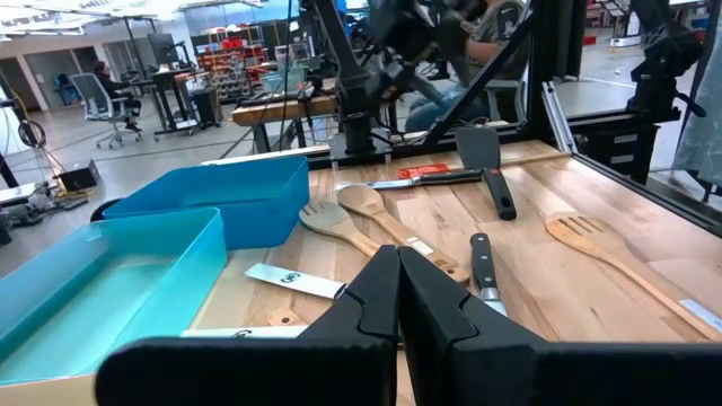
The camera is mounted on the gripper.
Comparing how far the spot at pixel [687, 299] and the spot at pixel [177, 132] are from the camera, the nearer is the spot at pixel [687, 299].
The estimated distance from the spot at pixel [527, 165] to the spot at pixel [18, 192] is 417.8 cm.
The distance from the camera to the spot at pixel [457, 218] comes out to 49.4 cm.
